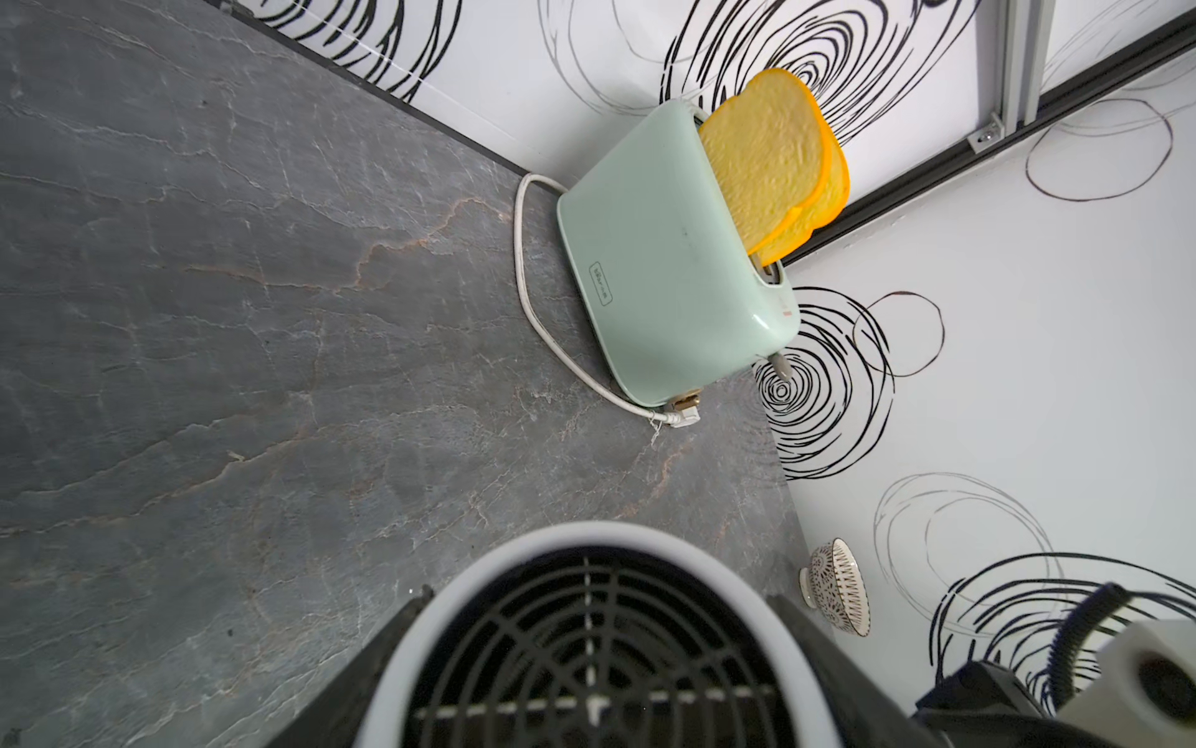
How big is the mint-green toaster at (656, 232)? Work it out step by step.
Actual size ~ 21.7 cm
Opposite edges: (616, 146), (724, 376)
Size in the image = sqrt((724 - 616)**2 + (376 - 146)**2) = 254 px
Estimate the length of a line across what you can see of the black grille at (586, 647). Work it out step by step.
Actual size ~ 5.3 cm
Opposite edges: (435, 647), (758, 647)
Size in the image = 758 - 435 = 323 px
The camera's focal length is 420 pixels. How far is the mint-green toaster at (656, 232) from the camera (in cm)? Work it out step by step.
Depth = focal length * actual size / size in the image = 420 * 21.7 / 254 = 35.9 cm
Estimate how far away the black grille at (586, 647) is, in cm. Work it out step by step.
Depth = focal length * actual size / size in the image = 420 * 5.3 / 323 = 6.9 cm
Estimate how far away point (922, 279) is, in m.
0.63
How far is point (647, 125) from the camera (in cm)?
35.9
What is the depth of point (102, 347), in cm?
17.7
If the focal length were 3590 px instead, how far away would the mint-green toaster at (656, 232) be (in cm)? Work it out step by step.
Depth = focal length * actual size / size in the image = 3590 * 21.7 / 254 = 306.7 cm
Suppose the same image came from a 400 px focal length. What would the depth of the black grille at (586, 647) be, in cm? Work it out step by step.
Depth = focal length * actual size / size in the image = 400 * 5.3 / 323 = 6.6 cm
